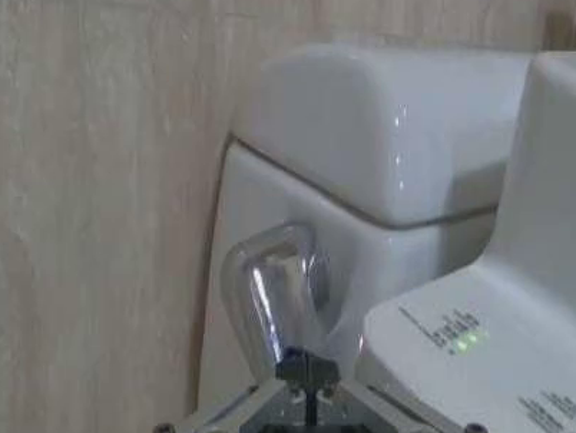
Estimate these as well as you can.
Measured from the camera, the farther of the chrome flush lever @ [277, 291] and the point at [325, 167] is the point at [325, 167].
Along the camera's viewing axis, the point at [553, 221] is 8 in out.
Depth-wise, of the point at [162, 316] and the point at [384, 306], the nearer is the point at [384, 306].
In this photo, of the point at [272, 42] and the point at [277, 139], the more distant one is the point at [272, 42].
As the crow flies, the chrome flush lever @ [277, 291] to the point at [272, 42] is 8 in.
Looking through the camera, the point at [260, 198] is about 12 in away.
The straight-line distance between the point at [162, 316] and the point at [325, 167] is 7 in.
